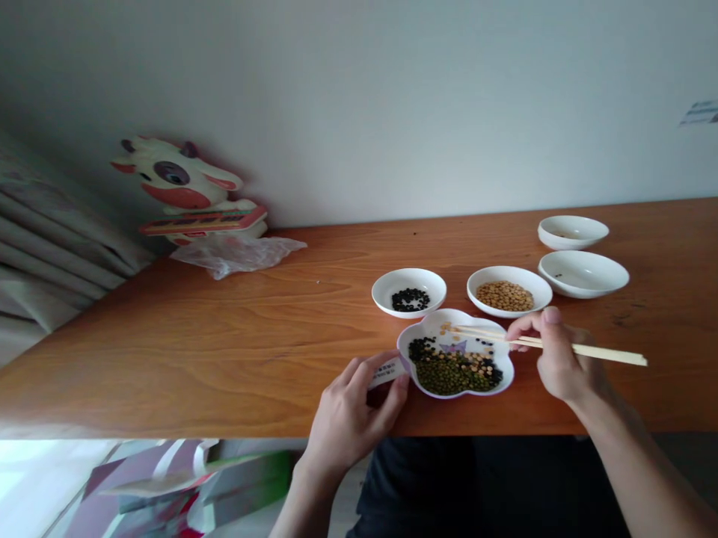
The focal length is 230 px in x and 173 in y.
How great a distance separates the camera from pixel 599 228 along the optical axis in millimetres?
372

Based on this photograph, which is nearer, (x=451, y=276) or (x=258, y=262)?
(x=451, y=276)

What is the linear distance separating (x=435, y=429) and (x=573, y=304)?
31.2 cm

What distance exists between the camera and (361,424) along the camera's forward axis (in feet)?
0.748

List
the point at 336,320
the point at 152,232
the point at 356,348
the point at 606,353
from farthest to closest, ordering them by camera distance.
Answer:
the point at 152,232 > the point at 336,320 > the point at 356,348 > the point at 606,353

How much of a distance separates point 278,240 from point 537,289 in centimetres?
56.6

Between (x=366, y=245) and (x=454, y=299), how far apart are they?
0.909ft

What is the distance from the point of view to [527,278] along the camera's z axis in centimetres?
32.8

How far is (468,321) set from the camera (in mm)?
312

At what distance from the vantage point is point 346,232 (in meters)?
0.644

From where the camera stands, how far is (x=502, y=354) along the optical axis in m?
0.273

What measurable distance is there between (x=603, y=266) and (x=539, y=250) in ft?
0.472

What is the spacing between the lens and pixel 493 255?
0.455 metres

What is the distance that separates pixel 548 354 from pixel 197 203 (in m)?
0.786

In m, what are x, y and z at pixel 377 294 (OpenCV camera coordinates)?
(0.030, 0.053, 0.369)

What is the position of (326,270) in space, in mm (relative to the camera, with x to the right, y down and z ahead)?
(-67, 5, 525)

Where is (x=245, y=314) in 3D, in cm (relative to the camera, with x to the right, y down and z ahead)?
(-19.9, 10.9, 46.7)

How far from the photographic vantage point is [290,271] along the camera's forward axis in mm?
553

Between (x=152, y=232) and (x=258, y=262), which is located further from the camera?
(x=152, y=232)

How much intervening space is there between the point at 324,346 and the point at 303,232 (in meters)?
0.453

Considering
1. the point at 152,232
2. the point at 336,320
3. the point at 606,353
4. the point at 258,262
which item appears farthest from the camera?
the point at 152,232

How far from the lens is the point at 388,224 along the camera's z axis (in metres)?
0.644

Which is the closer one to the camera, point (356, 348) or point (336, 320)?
point (356, 348)
